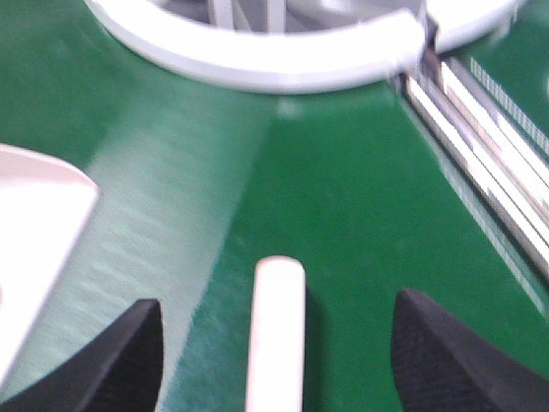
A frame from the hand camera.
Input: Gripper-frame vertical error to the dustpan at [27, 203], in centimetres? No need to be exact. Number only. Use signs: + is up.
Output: -9
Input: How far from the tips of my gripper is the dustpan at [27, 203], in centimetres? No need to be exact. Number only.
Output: 42
